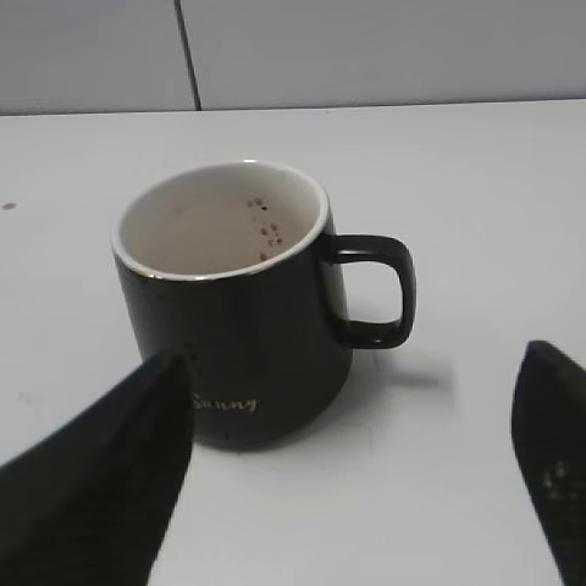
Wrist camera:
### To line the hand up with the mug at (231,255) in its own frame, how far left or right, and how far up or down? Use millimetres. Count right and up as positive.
[-55, -35]

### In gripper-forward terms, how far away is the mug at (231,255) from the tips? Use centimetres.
15.8

